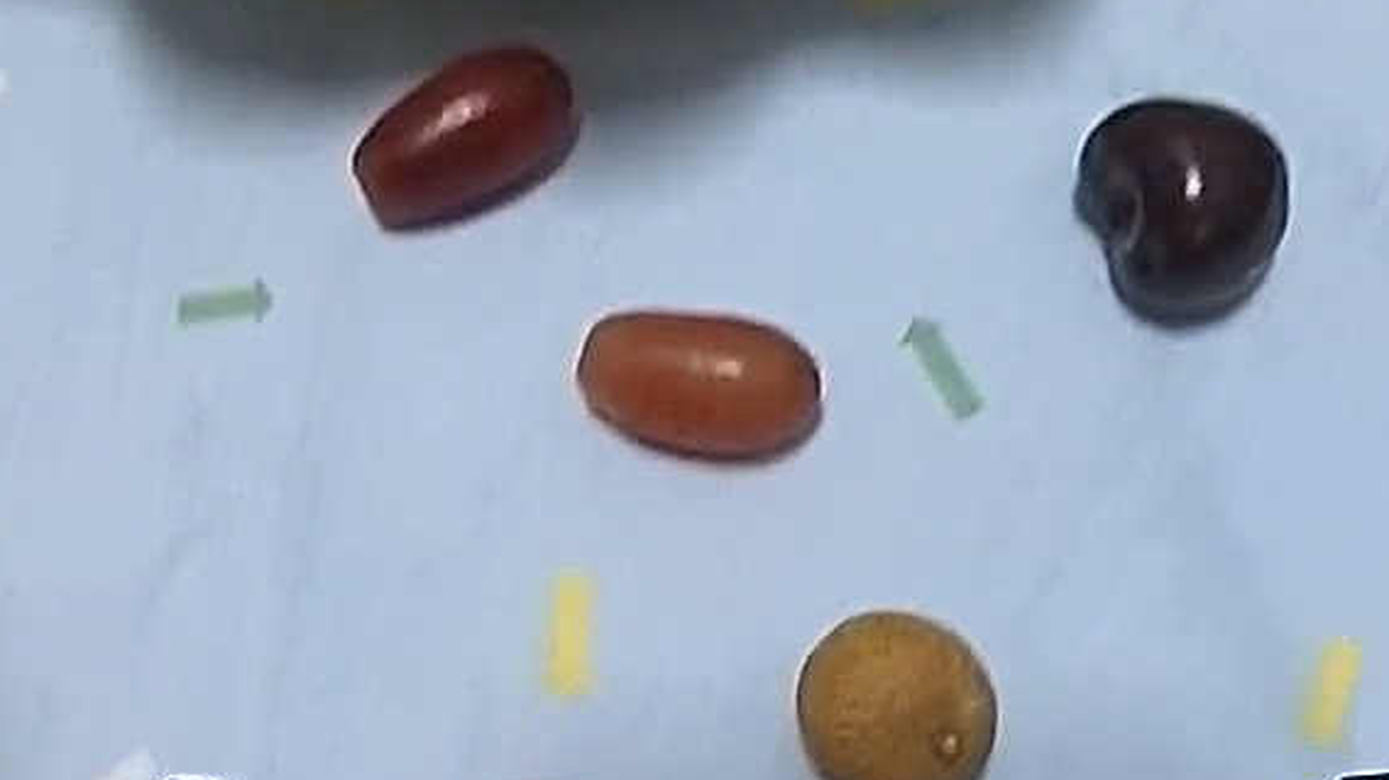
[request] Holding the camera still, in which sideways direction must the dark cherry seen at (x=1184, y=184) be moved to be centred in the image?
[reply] Left
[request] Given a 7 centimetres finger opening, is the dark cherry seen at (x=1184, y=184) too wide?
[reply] No
